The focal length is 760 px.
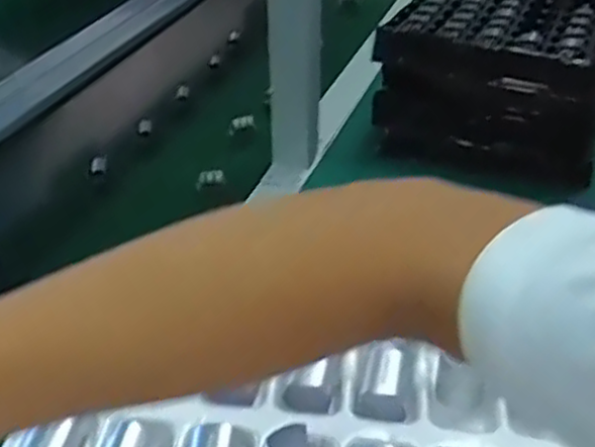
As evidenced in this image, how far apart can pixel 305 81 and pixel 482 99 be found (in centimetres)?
16.2

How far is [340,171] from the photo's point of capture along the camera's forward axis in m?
0.778

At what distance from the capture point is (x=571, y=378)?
0.250 m

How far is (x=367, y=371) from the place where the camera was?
0.431m

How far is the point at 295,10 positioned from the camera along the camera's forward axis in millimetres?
664

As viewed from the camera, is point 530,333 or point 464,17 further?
point 464,17

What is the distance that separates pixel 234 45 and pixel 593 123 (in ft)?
1.600

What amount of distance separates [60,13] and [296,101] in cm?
90.1

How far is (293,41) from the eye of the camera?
2.221 feet

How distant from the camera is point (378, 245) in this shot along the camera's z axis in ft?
1.029

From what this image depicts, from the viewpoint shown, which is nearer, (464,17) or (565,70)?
(565,70)

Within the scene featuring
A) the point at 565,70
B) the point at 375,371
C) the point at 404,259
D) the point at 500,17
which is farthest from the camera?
the point at 500,17

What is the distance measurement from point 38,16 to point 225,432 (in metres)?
1.238

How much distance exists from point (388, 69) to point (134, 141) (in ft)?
0.883

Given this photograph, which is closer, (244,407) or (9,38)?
(244,407)

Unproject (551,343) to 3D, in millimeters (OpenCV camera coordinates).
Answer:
(84, 40, 252)

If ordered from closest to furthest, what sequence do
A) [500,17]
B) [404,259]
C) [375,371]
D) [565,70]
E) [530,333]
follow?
1. [530,333]
2. [404,259]
3. [375,371]
4. [565,70]
5. [500,17]

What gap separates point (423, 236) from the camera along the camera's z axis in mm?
313

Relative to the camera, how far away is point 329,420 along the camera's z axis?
1.365 ft

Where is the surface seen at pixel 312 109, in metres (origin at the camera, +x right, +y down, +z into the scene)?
(0.014, -0.107, 0.711)

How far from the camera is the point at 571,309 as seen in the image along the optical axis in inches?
9.71

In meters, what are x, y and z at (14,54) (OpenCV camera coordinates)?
(-0.565, -0.338, 1.495)

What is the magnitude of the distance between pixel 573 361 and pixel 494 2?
0.660 metres
